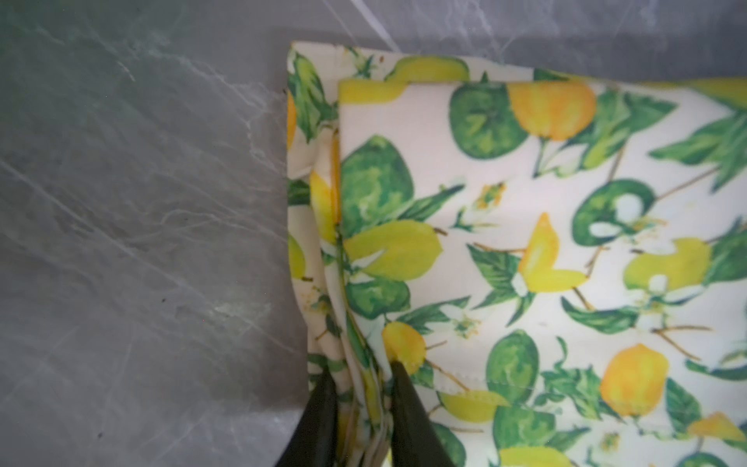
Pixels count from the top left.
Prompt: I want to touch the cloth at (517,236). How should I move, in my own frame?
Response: right 2 inches, up 2 inches and forward 0 inches

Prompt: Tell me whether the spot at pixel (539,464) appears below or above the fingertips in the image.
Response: below

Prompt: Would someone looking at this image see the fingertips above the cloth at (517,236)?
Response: no

